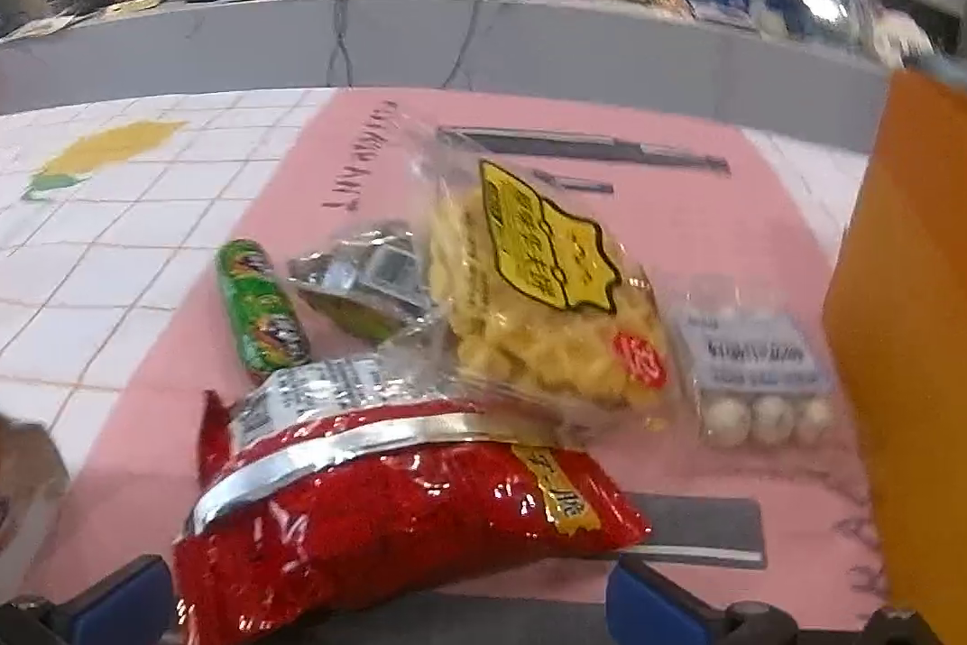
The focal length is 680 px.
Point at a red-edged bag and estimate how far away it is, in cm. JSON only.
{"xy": [349, 485], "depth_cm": 15.9}
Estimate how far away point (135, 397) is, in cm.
22.0
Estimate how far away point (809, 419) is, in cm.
18.3
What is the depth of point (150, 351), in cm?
23.8
